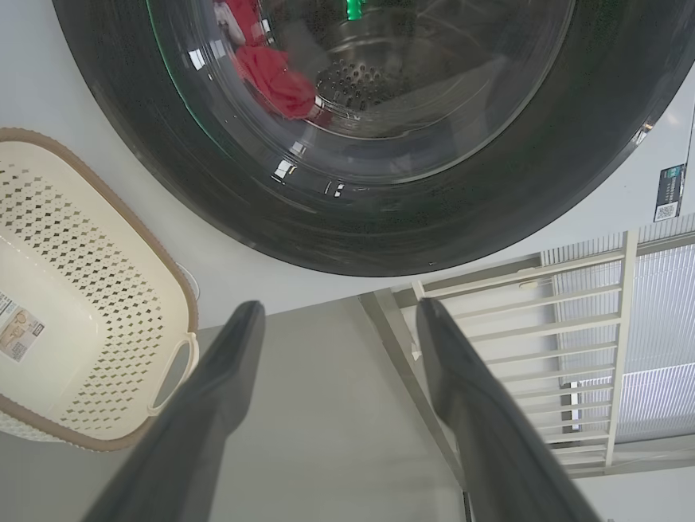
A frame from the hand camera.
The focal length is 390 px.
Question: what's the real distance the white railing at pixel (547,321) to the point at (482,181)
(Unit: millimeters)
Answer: 1485 mm

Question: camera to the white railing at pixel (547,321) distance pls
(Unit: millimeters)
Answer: 1618 mm

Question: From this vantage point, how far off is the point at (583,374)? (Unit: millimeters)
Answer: 1801 mm

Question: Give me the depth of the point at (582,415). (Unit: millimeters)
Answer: 2076 mm

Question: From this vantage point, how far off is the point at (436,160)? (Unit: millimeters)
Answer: 362 mm

